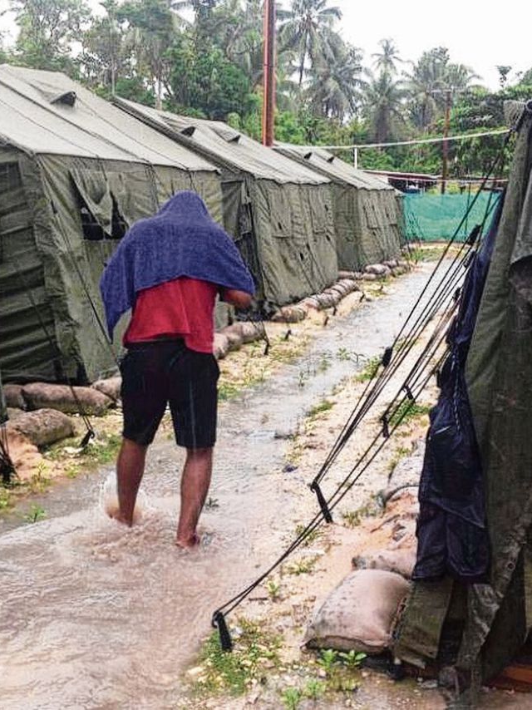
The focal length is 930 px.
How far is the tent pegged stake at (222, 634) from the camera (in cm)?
399.0
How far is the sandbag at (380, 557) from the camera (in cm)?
437.5
